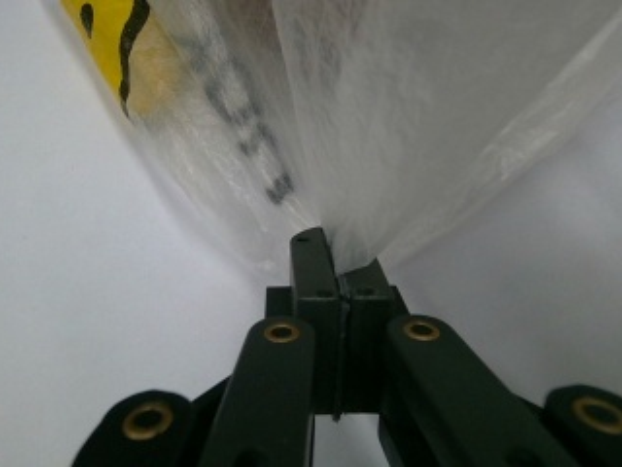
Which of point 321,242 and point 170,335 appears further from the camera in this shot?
point 170,335

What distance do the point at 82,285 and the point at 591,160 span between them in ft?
0.53

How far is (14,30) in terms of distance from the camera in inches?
7.81

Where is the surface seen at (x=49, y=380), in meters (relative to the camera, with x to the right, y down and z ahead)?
(-0.076, 0.043, 0.118)

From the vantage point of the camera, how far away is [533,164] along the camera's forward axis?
11.3cm

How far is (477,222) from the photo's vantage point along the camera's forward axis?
0.11 metres

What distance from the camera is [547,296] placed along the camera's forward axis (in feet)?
0.37

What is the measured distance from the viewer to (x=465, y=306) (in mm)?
115

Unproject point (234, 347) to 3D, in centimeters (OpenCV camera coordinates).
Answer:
(-2.1, 3.1, 11.5)

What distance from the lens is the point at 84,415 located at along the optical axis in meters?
0.11

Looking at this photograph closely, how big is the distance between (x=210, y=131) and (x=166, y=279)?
0.05 m

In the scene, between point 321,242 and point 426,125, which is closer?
point 321,242

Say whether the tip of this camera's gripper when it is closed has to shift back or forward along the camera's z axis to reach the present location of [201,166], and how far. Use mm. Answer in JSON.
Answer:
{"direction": "forward", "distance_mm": 20}

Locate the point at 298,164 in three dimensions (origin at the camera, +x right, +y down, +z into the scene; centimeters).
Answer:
(-0.4, -1.9, 11.9)

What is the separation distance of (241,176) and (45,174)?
0.09m

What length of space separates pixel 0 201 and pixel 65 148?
3.1 cm

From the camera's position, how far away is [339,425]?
0.09m

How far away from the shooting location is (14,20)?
0.663 feet

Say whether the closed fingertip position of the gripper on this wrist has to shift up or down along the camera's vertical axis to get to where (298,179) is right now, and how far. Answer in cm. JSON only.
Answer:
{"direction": "up", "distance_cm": 2.1}

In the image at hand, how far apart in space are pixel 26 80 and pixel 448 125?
181mm

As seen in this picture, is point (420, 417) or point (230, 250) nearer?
point (420, 417)

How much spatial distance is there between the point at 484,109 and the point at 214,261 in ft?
0.29

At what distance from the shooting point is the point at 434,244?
104 millimetres

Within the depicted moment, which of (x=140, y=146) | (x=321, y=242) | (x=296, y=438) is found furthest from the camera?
(x=140, y=146)

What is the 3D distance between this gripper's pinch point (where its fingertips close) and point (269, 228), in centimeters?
1.8

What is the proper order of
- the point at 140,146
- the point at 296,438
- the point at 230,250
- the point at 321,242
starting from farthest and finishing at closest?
the point at 140,146, the point at 230,250, the point at 321,242, the point at 296,438

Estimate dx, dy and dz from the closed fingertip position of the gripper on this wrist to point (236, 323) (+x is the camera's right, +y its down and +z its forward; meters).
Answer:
(-0.025, 0.019, 0.006)
